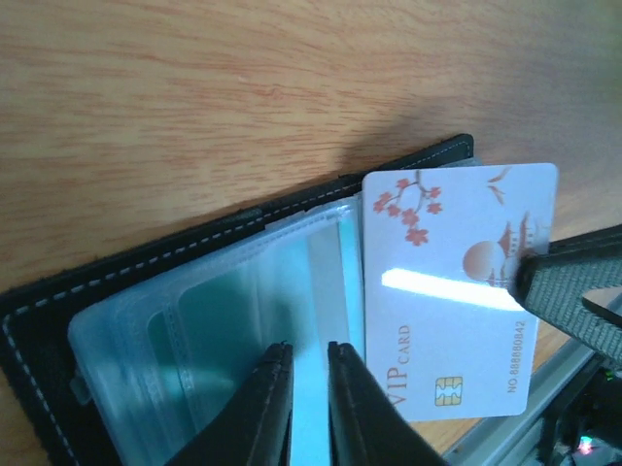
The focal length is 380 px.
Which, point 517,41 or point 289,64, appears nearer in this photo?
point 289,64

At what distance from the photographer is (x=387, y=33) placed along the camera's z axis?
0.113 m

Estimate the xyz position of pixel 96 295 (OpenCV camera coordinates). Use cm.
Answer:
(-4.0, 1.3, 7.2)

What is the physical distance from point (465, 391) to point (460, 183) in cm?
7.0

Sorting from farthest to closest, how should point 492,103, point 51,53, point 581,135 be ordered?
point 581,135 → point 492,103 → point 51,53

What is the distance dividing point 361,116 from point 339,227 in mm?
35

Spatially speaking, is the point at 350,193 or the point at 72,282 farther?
the point at 350,193

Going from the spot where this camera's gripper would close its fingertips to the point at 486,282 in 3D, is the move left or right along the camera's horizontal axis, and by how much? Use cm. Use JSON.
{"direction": "right", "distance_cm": 5.3}

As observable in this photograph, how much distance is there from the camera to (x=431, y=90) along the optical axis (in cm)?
13.2

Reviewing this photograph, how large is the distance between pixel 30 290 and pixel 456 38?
0.479 ft

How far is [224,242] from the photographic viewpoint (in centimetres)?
8.9

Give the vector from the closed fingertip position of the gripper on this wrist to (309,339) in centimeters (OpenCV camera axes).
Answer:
(0.0, -0.5, 0.6)

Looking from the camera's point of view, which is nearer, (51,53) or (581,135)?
(51,53)

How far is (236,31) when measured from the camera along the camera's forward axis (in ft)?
0.275

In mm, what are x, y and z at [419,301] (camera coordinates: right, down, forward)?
(33, 21, 114)

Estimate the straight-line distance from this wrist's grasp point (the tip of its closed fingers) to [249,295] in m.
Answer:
0.025

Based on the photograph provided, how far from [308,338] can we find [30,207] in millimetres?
69

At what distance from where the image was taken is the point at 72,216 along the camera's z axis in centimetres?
7.1

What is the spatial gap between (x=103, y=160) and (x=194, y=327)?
3.8 centimetres

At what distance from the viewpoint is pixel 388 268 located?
0.361ft

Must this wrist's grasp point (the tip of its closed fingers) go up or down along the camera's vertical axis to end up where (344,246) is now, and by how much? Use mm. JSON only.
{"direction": "up", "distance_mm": 29}

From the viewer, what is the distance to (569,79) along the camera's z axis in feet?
0.675

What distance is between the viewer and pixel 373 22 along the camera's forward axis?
0.357 feet

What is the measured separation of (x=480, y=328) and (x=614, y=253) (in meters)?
0.041

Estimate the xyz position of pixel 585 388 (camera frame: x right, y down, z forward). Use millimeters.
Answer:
(254, 145, 344)

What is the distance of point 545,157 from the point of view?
0.207m

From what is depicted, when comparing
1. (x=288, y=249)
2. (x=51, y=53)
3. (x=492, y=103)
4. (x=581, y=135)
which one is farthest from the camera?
(x=581, y=135)
